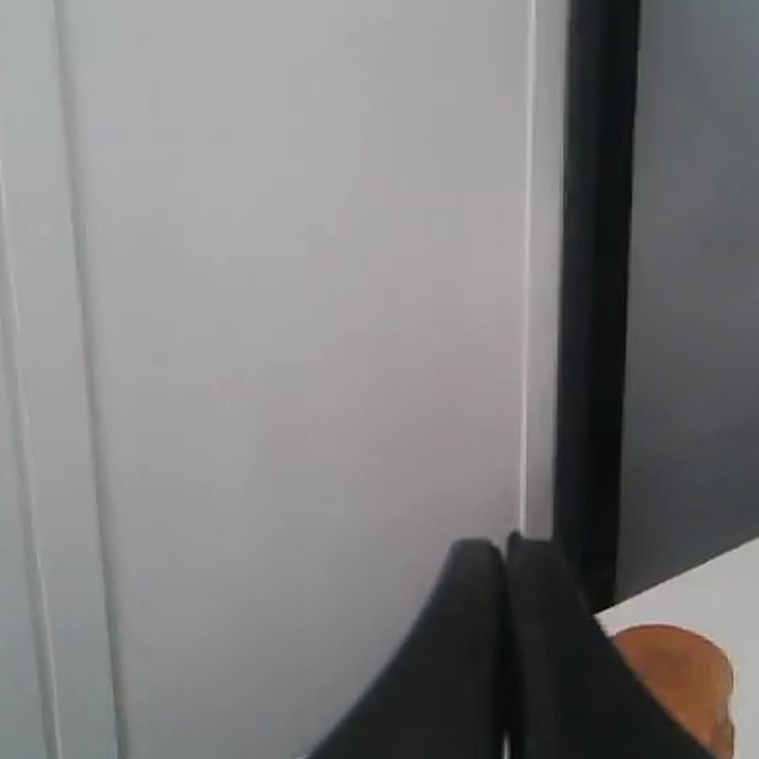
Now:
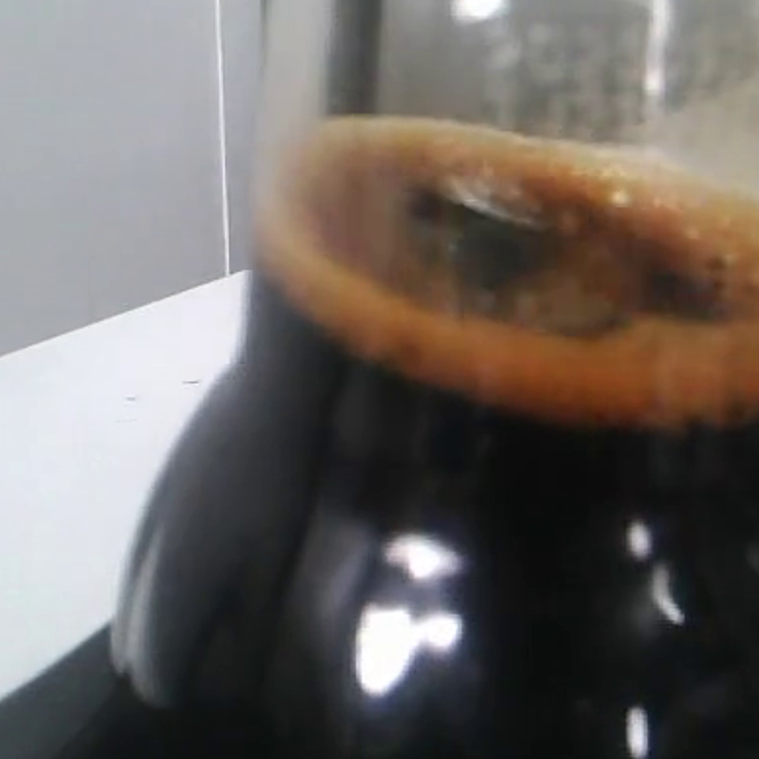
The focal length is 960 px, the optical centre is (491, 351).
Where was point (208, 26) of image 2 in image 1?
[516, 404]
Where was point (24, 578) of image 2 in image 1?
out of view
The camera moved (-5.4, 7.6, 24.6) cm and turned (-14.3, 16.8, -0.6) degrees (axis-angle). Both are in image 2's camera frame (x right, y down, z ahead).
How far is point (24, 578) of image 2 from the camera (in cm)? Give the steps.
Same point in image 1: out of view, so can't triangulate
Depth ≈ 30.1 cm
